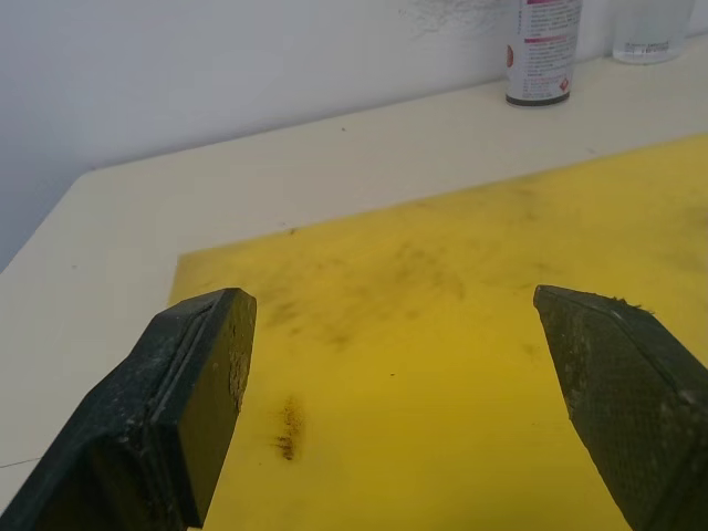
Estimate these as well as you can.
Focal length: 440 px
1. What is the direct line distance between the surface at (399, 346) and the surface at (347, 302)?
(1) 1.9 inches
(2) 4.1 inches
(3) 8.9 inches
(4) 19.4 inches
(1) 1.9 inches
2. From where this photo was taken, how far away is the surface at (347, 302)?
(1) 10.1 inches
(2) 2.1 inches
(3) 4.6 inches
(1) 10.1 inches
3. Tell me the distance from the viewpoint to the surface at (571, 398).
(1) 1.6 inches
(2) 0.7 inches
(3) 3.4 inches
(3) 3.4 inches
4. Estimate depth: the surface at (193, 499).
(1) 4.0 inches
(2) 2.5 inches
(2) 2.5 inches
